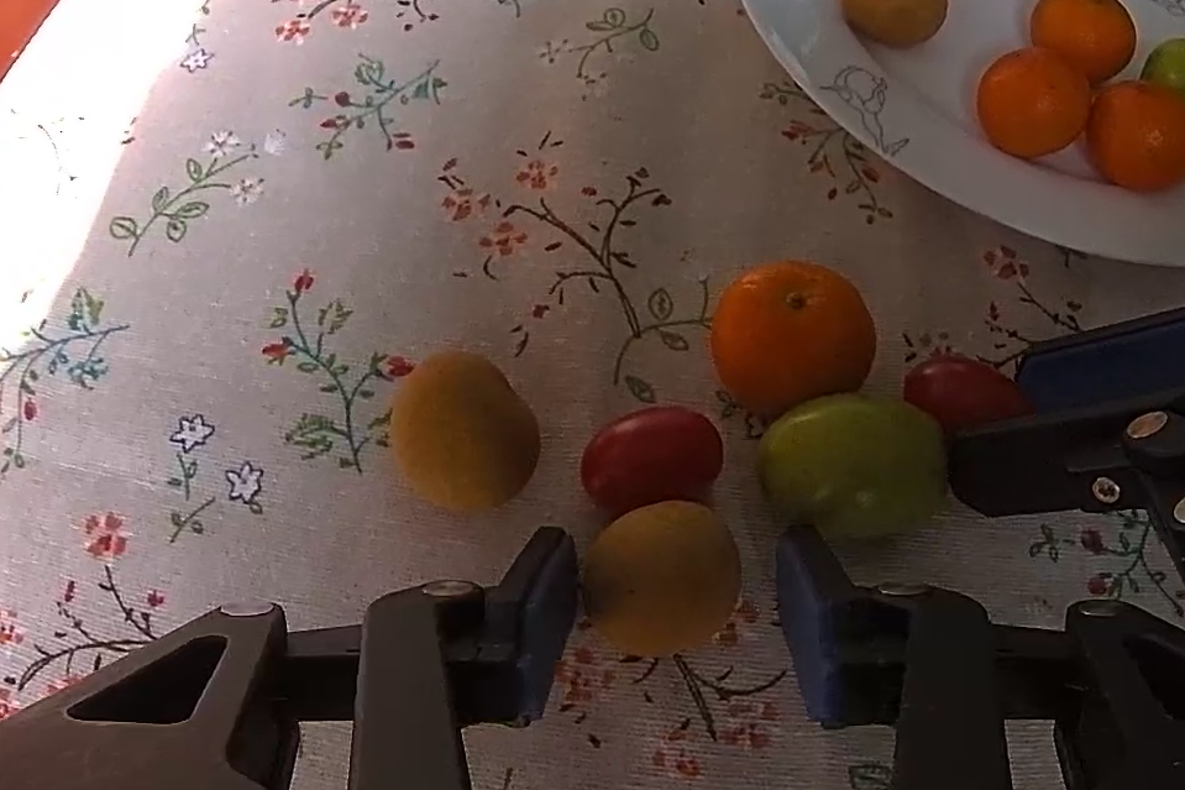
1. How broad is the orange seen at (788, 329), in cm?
Around 3.2 cm
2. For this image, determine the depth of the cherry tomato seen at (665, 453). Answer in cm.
Around 16.8 cm
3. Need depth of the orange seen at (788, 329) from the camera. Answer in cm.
Around 17.6 cm
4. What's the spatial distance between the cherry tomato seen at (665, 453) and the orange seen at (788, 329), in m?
Around 0.033 m
